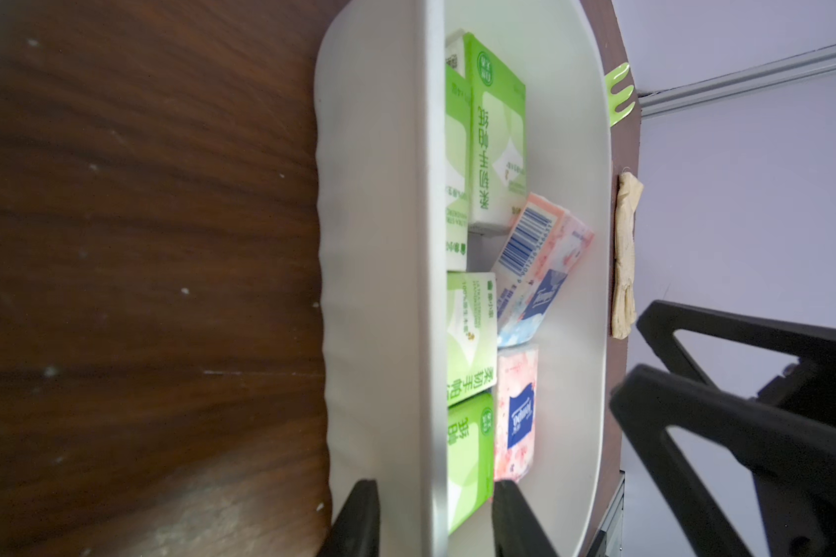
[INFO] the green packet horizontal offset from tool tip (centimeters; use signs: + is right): 1.0
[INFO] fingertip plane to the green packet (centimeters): 3.8
